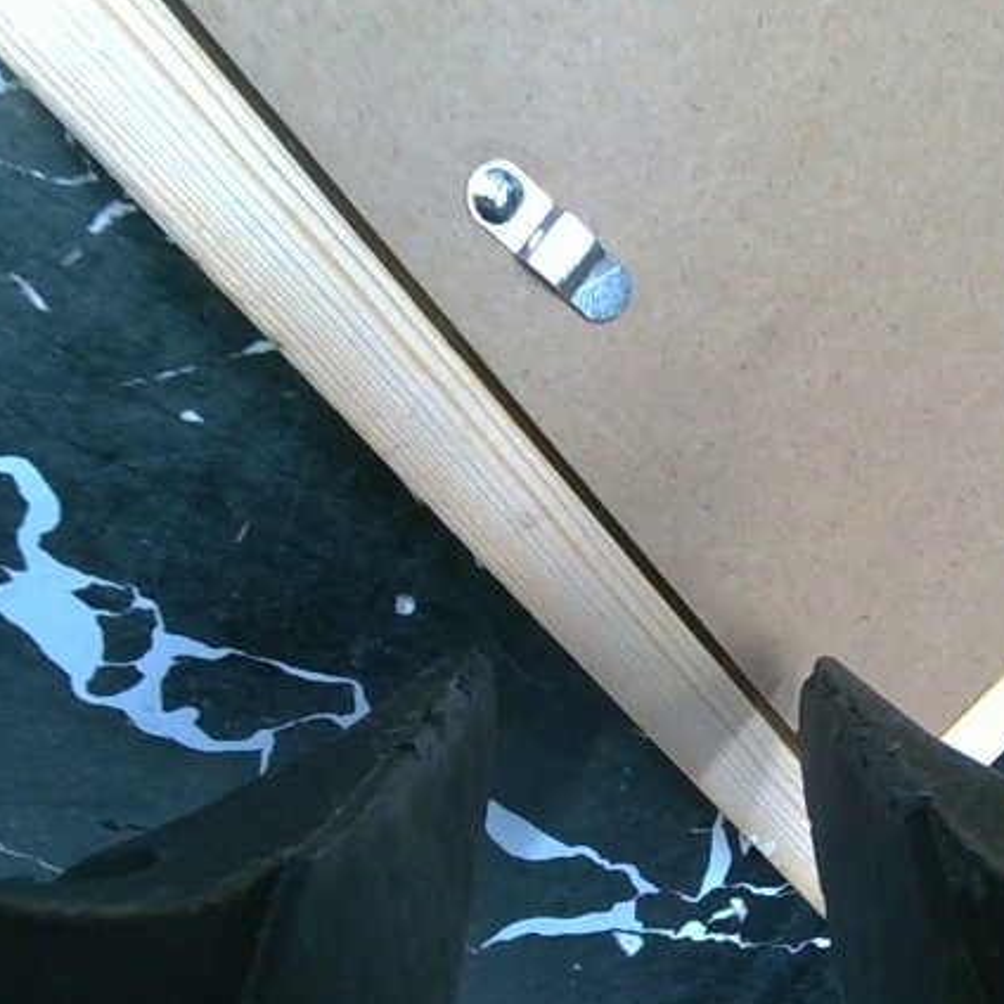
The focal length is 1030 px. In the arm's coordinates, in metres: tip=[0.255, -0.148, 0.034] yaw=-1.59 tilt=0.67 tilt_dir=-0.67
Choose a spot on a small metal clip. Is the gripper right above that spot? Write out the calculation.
Small metal clip: at (548, 237)
Going straight down, the gripper lands at: (639, 668)
Gap right in the picture ≈ -0.011 m
Gap up in the picture ≈ 0.061 m
Picture right, in the arm's axes = (cos(yaw), sin(yaw)) = (cos(-1.59), sin(-1.59)) = (-0.019, -1.000)
Picture up, in the arm's axes = (-sin(yaw), cos(yaw)) = (1.000, -0.019)
Move = gap right * picture right + gap up * picture up = -0.011 * (-0.019, -1.000) + 0.061 * (1.000, -0.019) = (0.061, 0.010) m
New position = tip + move = (0.255, -0.148) + (0.061, 0.010) = (0.316, -0.138) m
Distance to move = sqrt(0.061^2 + 0.010^2) = 0.062 m
Lined up (within 0.02 m)? 0.062 >= 0.02, so no
